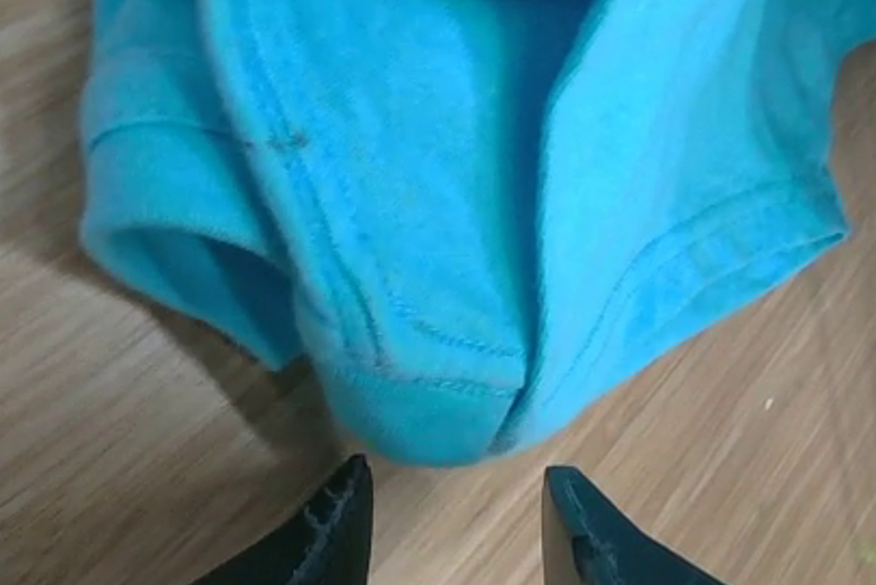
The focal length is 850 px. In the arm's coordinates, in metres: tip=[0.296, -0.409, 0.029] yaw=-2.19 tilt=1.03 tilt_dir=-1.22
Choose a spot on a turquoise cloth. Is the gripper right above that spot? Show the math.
Turquoise cloth: pixel (462, 128)
Where the gripper would land: (410, 468)
Gap right in the image ≈ -0.019 m (as if seen from straight overhead; perspective puts the point's pixel right of the landing spot)
Gap up in the image ≈ 0.055 m
Image right, in the arm's axes = (cos(yaw), sin(yaw)) = (cos(-2.19), sin(-2.19)) = (-0.580, -0.814)
Image up, in the arm's axes = (-sin(yaw), cos(yaw)) = (0.814, -0.580)
Move = gap right × image right + gap up × image up = -0.019 × (-0.580, -0.814) + 0.055 × (0.814, -0.580) = (0.056, -0.016) m
New position = tip + move = (0.296, -0.409) + (0.056, -0.016) = (0.352, -0.425) m
Distance to move = √(0.056² + (-0.016)²) = 0.058 m
Lined up (within 0.02 m)? 0.058 ≥ 0.02, so no
